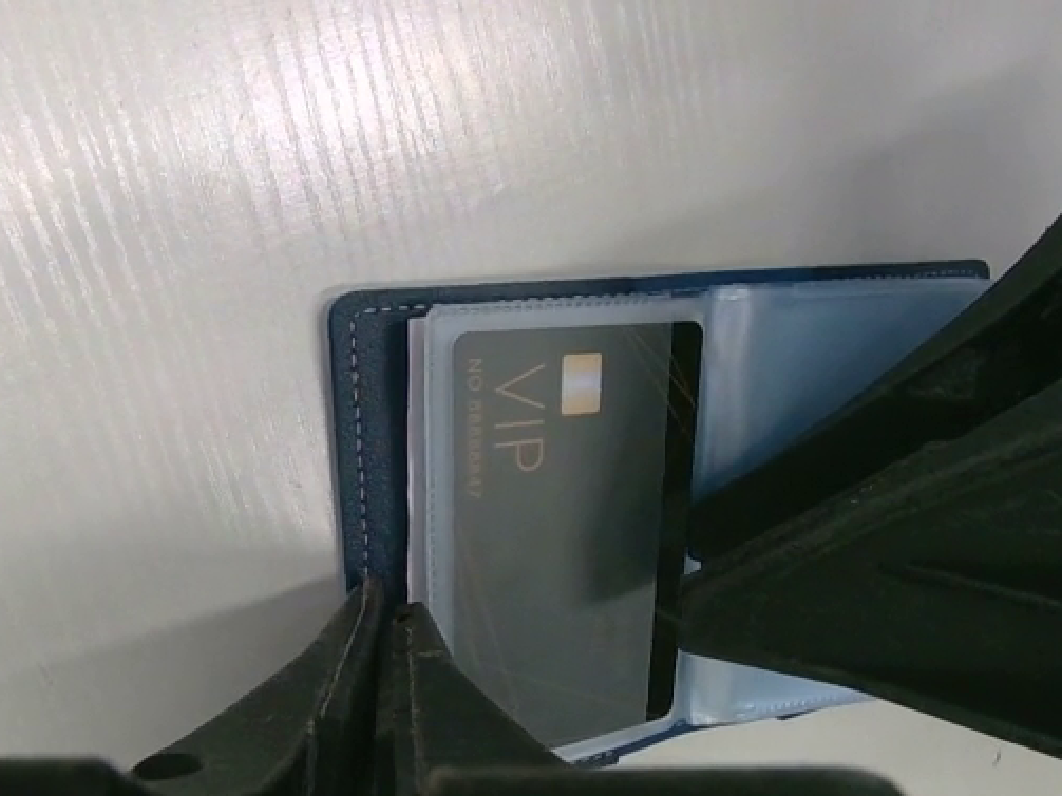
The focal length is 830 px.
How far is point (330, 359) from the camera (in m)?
0.142
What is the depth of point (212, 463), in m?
0.139
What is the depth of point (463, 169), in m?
0.143
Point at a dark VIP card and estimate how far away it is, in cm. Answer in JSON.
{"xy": [573, 417], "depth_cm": 15.3}
